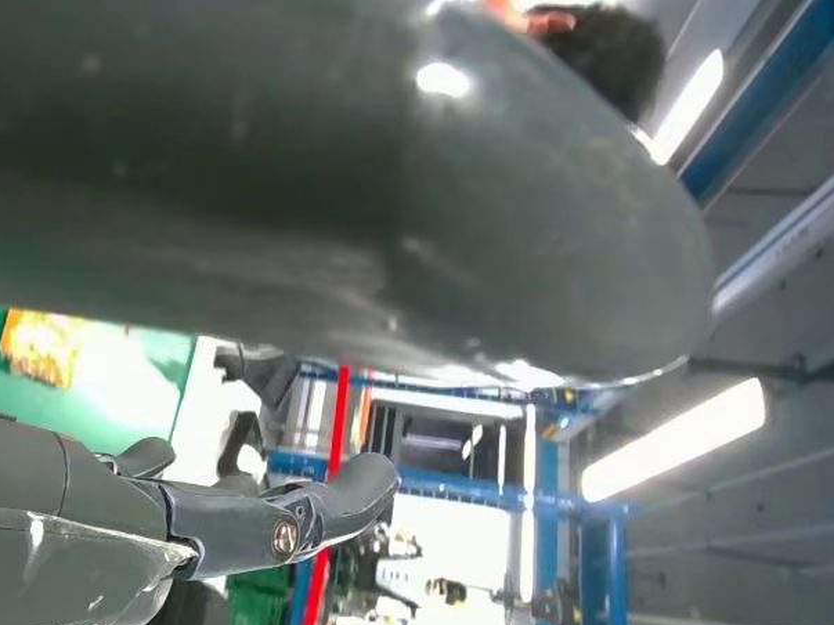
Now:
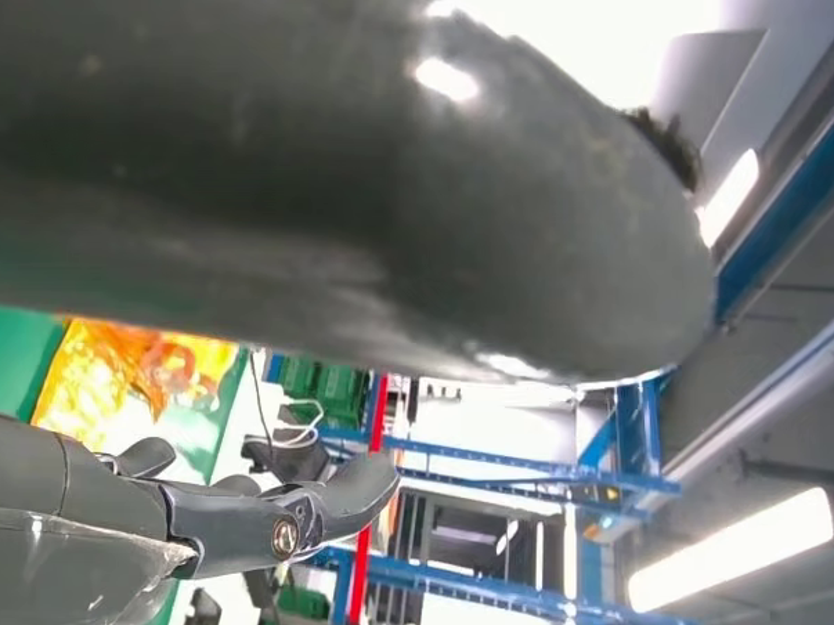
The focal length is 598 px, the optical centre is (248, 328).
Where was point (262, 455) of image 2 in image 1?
[234, 366]
